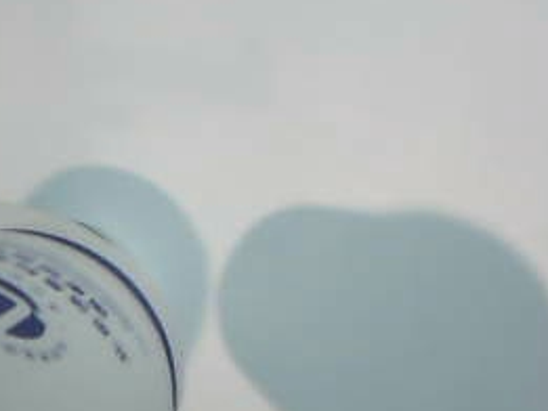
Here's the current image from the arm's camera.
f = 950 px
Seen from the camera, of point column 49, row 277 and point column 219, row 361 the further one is point column 219, row 361.
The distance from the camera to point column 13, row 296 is 4.8 inches.
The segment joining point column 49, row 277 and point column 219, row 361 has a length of 6.0 inches.
